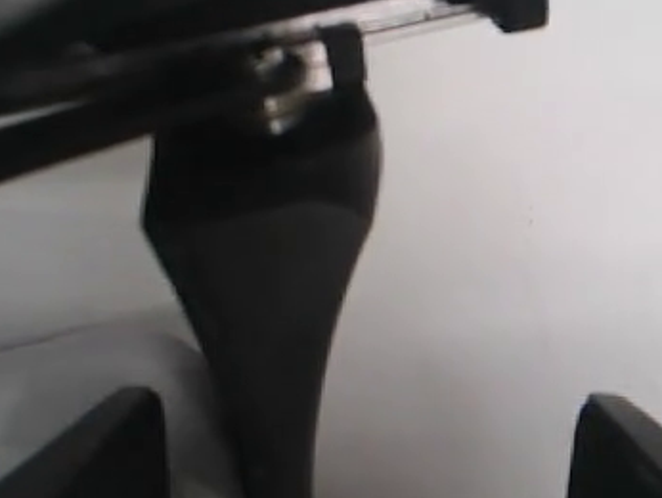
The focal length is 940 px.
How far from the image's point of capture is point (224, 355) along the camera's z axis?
0.106 metres

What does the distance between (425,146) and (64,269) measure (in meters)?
0.072

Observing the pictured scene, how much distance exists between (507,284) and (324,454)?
0.045 meters

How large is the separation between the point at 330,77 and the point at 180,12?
0.057 ft

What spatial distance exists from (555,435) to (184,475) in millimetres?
65

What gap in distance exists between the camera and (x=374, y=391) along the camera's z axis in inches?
6.47

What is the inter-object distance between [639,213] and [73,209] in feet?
0.350

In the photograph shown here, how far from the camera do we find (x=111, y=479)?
9.9 centimetres

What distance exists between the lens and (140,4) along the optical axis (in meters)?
0.093

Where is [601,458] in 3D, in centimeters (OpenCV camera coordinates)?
(3.1, 2.4, 10.6)

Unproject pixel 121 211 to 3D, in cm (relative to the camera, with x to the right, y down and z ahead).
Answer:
(-3.9, -0.7, 17.9)

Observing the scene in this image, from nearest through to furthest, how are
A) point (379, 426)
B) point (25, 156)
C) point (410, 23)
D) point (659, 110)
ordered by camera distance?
point (25, 156)
point (410, 23)
point (379, 426)
point (659, 110)

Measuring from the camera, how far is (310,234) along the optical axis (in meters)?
0.096

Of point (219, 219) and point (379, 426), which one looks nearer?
point (219, 219)

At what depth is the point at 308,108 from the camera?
9.9 centimetres

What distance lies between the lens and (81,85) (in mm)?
93

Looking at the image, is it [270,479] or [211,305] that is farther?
[270,479]

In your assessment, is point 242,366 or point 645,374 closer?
point 242,366

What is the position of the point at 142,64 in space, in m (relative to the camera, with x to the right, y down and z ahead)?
(-0.019, -0.019, 0.096)

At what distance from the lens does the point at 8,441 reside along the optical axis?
13.6cm

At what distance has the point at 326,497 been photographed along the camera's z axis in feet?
0.518

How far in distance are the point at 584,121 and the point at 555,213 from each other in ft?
0.069

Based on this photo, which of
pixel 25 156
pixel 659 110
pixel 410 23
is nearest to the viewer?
pixel 25 156
